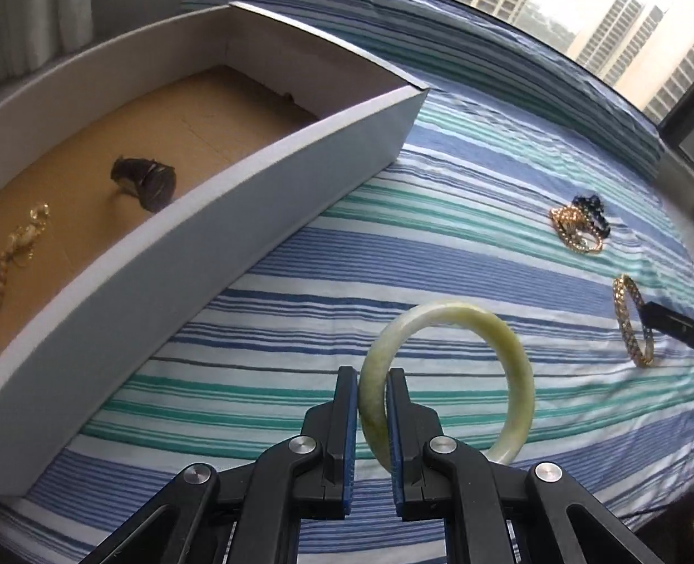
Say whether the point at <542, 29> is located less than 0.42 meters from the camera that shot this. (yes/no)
no

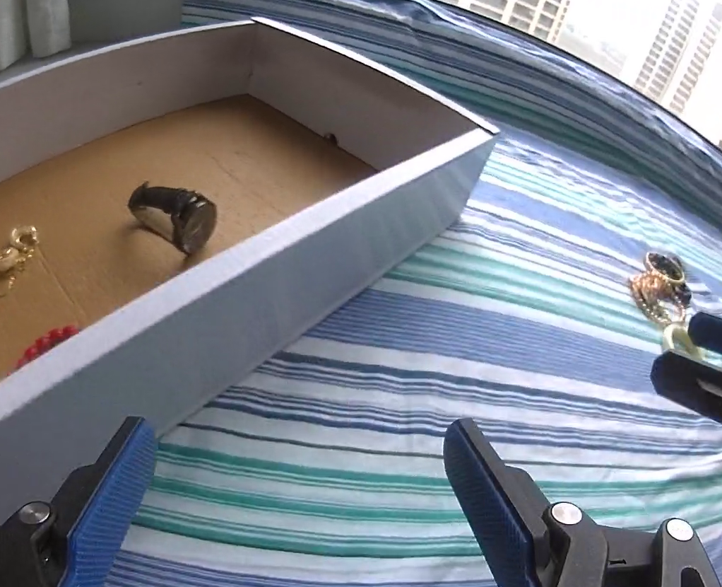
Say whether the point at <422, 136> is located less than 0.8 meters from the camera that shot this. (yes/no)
yes

